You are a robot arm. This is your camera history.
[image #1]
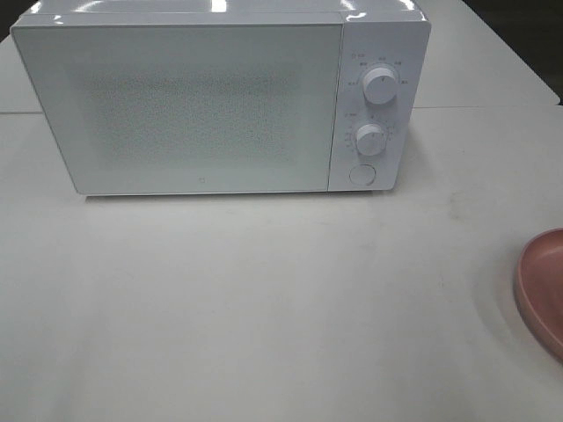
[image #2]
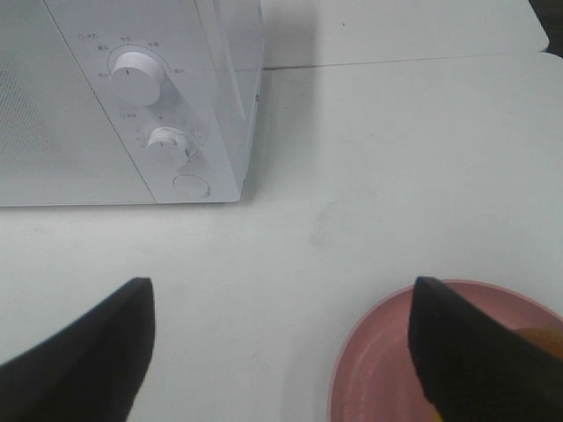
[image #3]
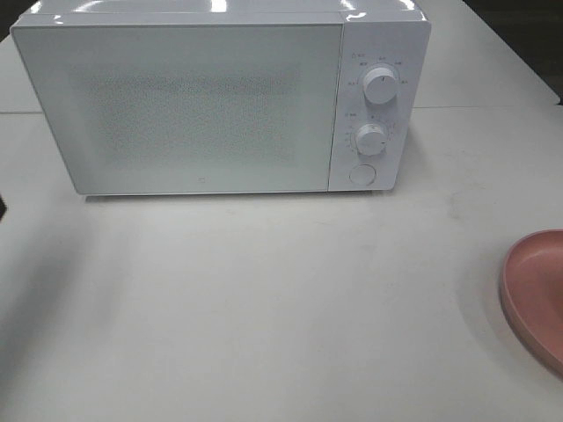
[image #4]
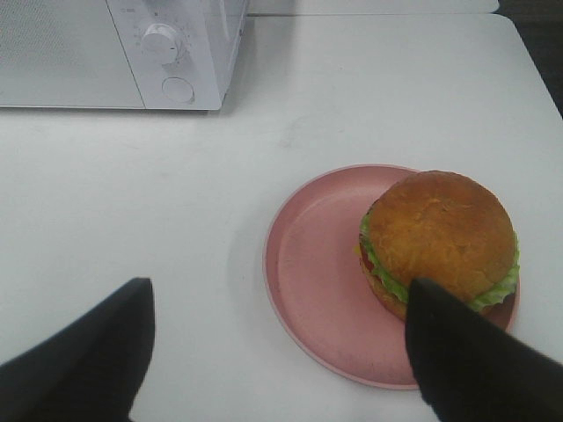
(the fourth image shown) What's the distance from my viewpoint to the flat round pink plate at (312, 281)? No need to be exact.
The flat round pink plate at (312, 281) lies at roughly 15 inches from the camera.
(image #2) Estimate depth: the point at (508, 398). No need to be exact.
The photo places the point at (508, 398) at a depth of 3 inches.
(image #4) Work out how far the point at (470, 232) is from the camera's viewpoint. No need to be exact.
The photo places the point at (470, 232) at a depth of 12 inches.
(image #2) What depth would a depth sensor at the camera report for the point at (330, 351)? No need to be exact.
The camera's distance to the point at (330, 351) comes out to 15 inches.
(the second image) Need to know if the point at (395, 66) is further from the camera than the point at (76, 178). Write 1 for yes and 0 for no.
1
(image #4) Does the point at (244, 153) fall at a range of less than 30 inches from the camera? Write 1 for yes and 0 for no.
1
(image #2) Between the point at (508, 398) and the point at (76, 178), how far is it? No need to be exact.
The segment joining the point at (76, 178) and the point at (508, 398) has a length of 18 inches.
